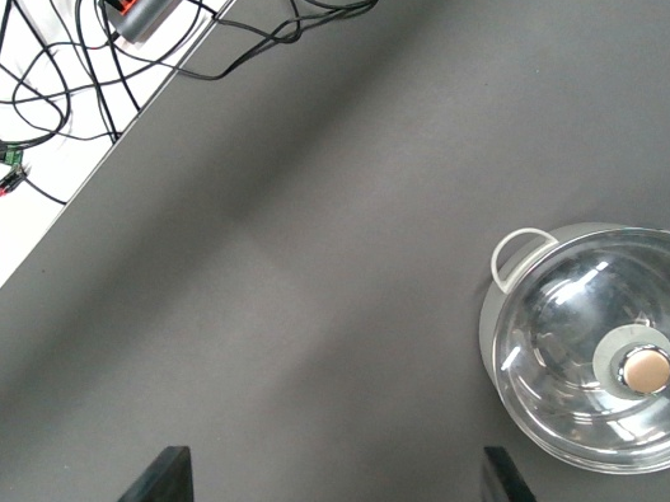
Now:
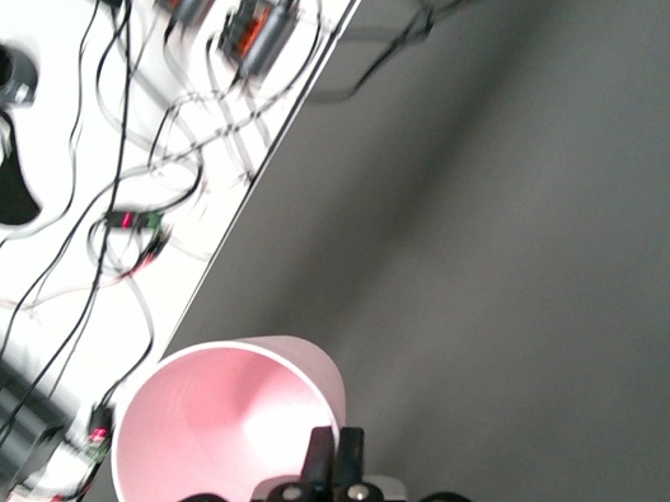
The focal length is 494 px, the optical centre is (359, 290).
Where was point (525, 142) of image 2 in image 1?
[364, 157]
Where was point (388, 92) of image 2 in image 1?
[254, 82]
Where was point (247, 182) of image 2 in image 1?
[112, 136]
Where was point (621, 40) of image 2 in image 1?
[459, 85]
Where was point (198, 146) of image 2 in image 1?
[69, 91]
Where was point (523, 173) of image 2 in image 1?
[357, 184]
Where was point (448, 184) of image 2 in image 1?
[291, 180]
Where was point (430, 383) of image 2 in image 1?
[245, 357]
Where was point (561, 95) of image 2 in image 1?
[401, 122]
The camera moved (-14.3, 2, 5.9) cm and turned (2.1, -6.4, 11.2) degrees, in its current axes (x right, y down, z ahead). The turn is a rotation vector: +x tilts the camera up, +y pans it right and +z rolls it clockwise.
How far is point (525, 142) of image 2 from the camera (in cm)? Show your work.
In image 1: (364, 157)
Lens distortion: small
Without the rotation = (364, 157) rotated by (-2.1, 6.4, -11.2) degrees = (395, 172)
Shift in x = 395 - 525 = -130 px
Pixels from centre = 395 - 359 = 36 px
Depth = (focal length × move right - pixels from centre × move ahead) / shift = (494 × (-14.3) - 36 × 5.9) / (-130) = (-7064.2 - 212.4) / (-130) = -7276.6 / (-130) = 56.0 cm
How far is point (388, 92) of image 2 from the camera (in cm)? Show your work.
In image 1: (254, 82)
Lens distortion: small
Without the rotation = (254, 82) rotated by (-2.1, 6.4, -11.2) degrees = (276, 125)
Shift in x = 276 - 388 = -112 px
Pixels from centre = 276 - 359 = -83 px
Depth = (focal length × move right - pixels from centre × move ahead) / shift = (494 × (-14.3) - (-83) × 5.9) / (-112) = (-7064.2 - (-489.7)) / (-112) = -6574.5 / (-112) = 58.7 cm
